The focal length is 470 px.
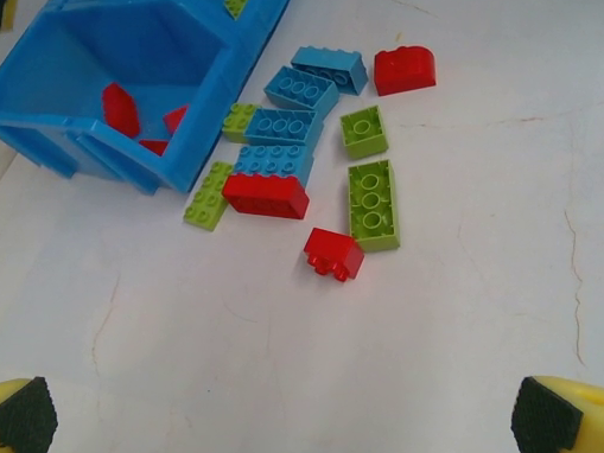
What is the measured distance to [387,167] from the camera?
1.131 ft

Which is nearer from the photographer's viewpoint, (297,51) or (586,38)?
(586,38)

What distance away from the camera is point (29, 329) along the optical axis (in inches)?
16.91

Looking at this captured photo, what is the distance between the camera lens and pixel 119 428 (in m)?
0.346

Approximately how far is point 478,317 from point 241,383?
16.5cm

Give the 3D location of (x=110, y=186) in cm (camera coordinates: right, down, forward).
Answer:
(-20.3, -4.2, 48.2)

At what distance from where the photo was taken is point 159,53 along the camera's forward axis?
47.3cm

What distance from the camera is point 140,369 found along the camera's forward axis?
364 mm

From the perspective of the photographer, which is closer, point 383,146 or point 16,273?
point 383,146

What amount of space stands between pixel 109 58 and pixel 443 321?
0.452 metres

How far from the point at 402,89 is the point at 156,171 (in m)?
0.216

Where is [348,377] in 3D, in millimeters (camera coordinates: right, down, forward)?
(30, 98, 304)

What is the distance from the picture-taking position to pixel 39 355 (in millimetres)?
409

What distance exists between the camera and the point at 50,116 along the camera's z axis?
378mm

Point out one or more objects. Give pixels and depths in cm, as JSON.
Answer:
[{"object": "pale table", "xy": [426, 337], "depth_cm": 30.0}]

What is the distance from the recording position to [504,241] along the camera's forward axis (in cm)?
31.0

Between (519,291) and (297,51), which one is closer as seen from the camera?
(519,291)

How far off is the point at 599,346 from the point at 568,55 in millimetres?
218
